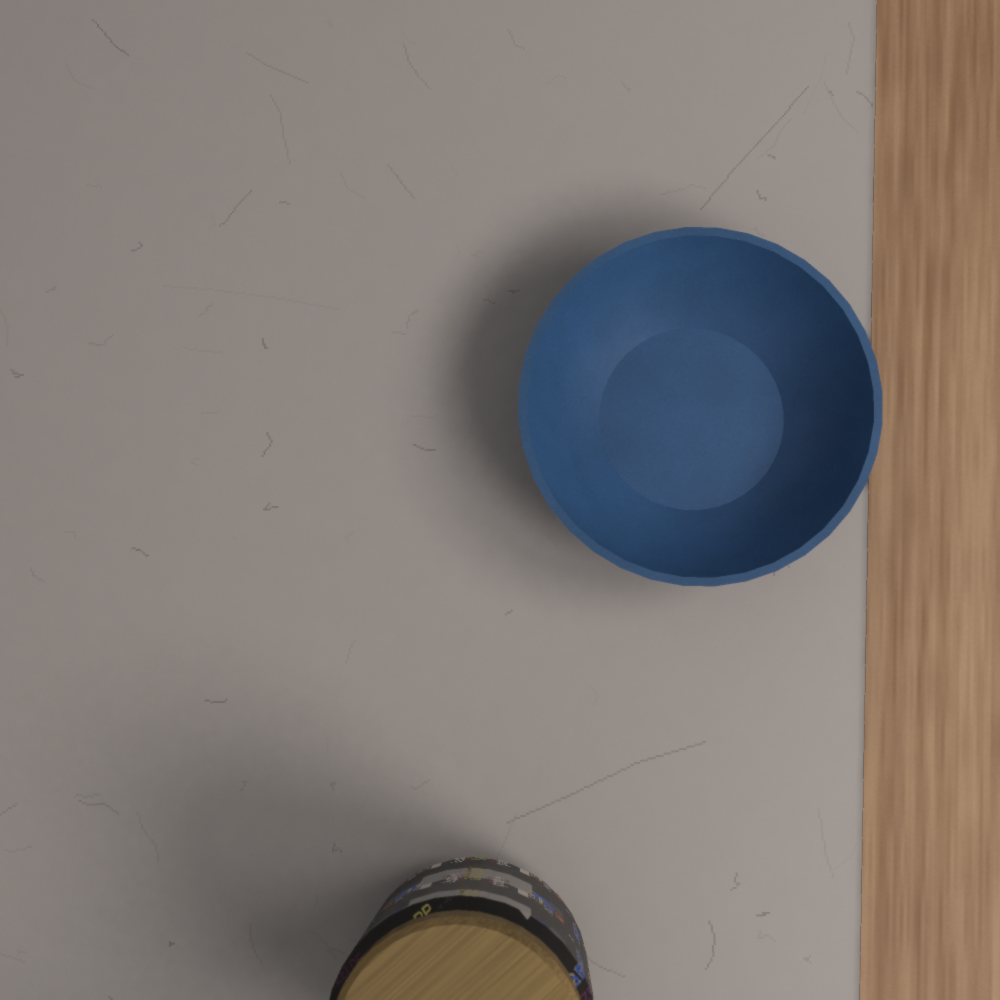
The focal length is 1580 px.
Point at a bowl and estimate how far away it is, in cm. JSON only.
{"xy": [700, 406], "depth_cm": 56.9}
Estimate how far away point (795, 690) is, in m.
0.56
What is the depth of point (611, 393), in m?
0.57
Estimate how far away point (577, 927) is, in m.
0.54
